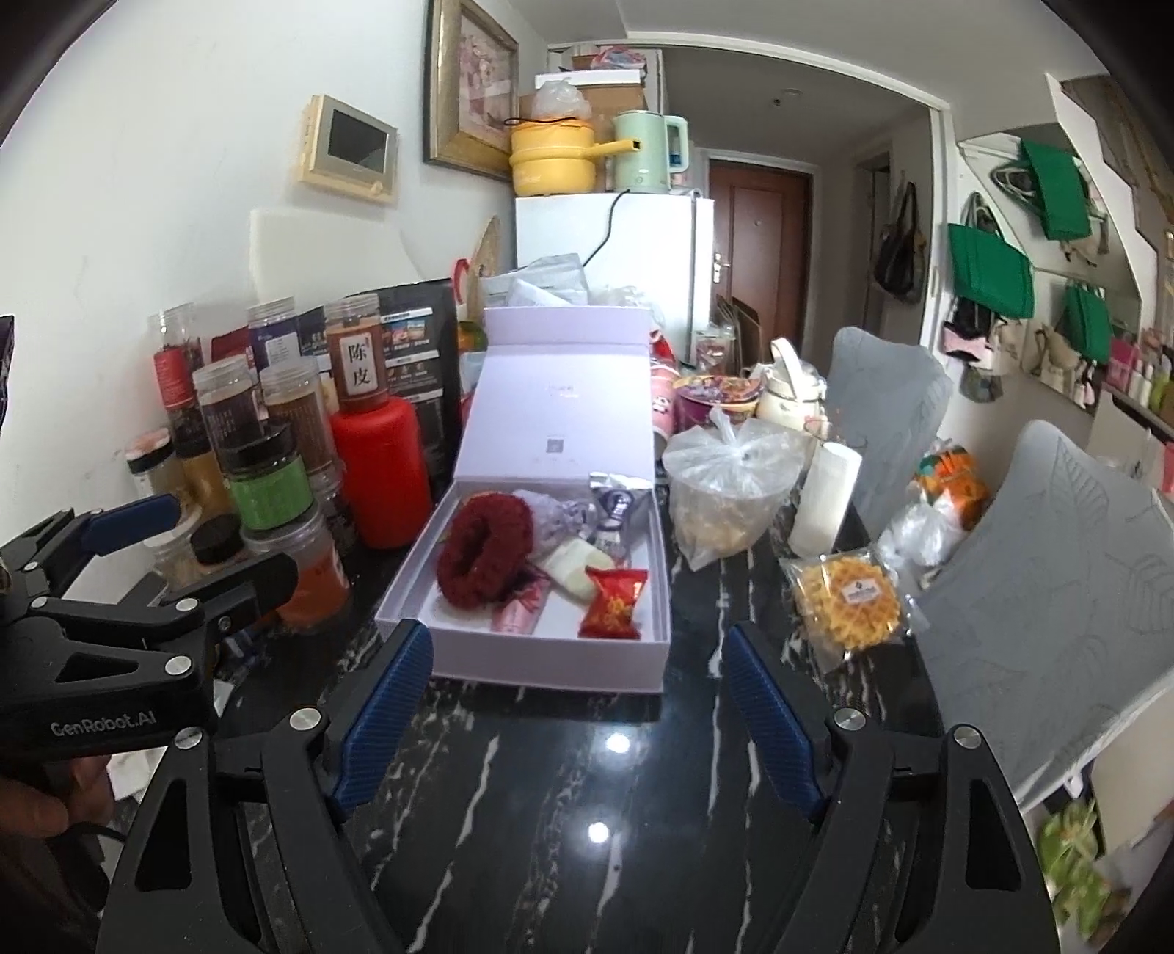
Relative to the pale tube, tell me if the fluffy dark red scrunchie is right or left in the image.
Left.
Looking at this image, is the fluffy dark red scrunchie too wide for a gripper whose fingers open to 20 cm?
No.
For a robot that picked up the lilac box located at 564,392, which way would it carry it to reach the pale tube, left or right in the frame?
Right.
From the camera's viewpoint, does the fluffy dark red scrunchie sit closer or farther than the lilac box located at 564,392?
Closer.
which direction does the fluffy dark red scrunchie need to be dragged to reach the bagged waffle, right or left?
Right.
The lilac box located at 564,392 is the goal; which way does the bagged waffle move relative to the camera: farther or closer?
Farther.
